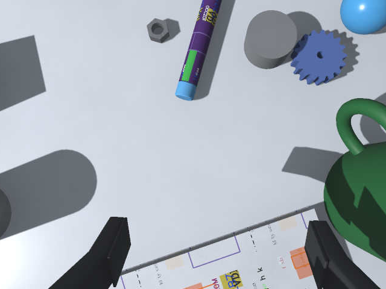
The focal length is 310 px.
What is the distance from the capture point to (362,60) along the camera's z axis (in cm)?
24.8

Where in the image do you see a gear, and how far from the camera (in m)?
(318, 57), 0.237 m

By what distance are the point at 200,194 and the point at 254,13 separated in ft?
0.519

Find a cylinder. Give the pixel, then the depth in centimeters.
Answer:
[270,39], 23.1 centimeters

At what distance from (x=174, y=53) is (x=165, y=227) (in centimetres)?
14.4

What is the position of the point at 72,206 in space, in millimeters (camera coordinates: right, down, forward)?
(-97, 50, 256)

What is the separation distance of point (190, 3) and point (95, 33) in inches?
3.35

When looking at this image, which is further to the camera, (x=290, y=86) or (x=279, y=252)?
(x=290, y=86)

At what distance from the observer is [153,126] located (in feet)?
0.841

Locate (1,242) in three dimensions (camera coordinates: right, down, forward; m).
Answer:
(-0.152, 0.079, 0.257)

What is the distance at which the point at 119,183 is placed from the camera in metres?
0.254

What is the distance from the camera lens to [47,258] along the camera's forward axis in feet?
0.832

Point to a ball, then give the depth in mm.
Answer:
(366, 15), 218 mm

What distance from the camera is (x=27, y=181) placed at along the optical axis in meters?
0.260

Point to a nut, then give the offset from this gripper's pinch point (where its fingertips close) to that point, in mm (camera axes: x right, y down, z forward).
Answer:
[158,24], offset (-41, -143, 108)

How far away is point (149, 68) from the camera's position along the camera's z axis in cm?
26.1

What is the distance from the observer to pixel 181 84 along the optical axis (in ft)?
0.796

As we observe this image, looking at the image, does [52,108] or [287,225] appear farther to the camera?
[52,108]

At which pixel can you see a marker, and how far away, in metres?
[198, 49], 0.243 metres

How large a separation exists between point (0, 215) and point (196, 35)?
0.675 ft

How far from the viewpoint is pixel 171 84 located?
258 mm
